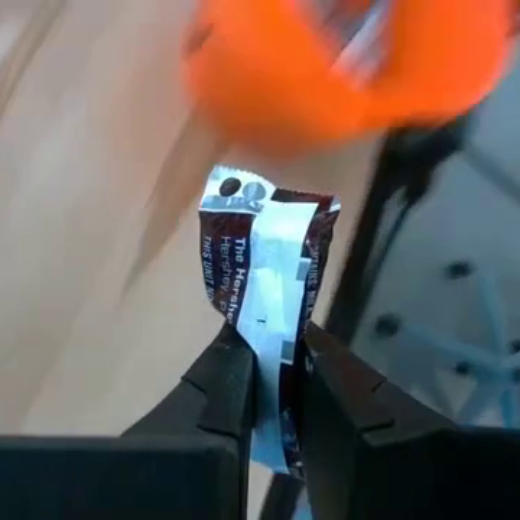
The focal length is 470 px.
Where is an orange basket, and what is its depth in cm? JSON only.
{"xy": [278, 100], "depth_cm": 21.4}
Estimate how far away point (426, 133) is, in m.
0.31
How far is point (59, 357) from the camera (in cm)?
22.7
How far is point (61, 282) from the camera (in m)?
0.23
